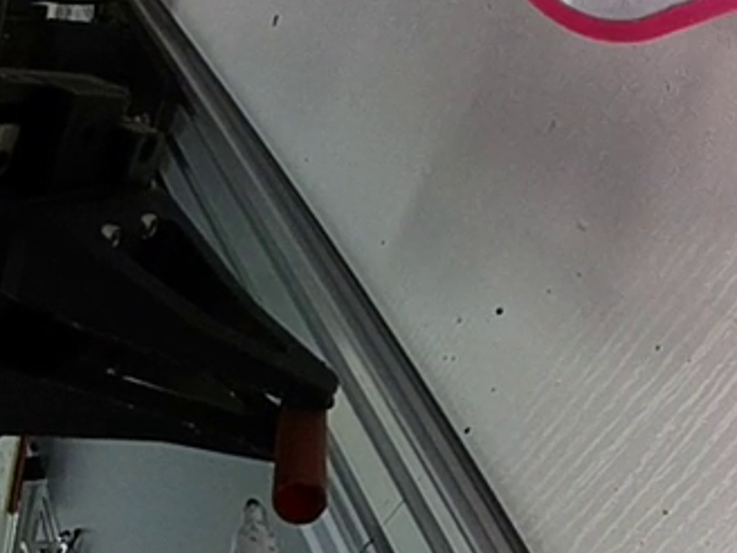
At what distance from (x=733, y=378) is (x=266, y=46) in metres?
0.30

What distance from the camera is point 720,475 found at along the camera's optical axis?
0.20 metres

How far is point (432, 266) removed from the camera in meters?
0.30

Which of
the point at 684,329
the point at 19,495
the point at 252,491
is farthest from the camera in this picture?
the point at 19,495

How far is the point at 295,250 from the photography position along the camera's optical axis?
36.1cm

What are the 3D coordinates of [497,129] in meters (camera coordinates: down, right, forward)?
(-0.052, 0.046, 0.270)

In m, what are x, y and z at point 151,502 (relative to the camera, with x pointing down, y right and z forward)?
(0.158, -0.152, 0.513)

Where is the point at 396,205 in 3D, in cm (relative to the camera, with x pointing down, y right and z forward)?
(-2.9, 1.2, 31.6)

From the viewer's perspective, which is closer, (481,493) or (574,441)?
(574,441)

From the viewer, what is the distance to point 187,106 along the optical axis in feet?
1.52

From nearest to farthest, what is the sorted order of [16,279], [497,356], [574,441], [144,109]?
[16,279]
[574,441]
[497,356]
[144,109]

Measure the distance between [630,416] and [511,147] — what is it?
10.0cm

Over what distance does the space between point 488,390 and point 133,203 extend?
0.469 feet

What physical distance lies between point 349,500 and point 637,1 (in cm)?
23.0

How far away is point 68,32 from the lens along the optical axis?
0.49m

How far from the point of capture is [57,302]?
157 mm

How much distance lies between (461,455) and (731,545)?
0.11 metres

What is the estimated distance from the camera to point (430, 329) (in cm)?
29.8

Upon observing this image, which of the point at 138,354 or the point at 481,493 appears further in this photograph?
the point at 481,493

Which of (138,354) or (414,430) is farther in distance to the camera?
(414,430)

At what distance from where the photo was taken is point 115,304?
0.16 metres

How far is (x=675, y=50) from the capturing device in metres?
0.21

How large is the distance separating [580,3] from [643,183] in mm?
69
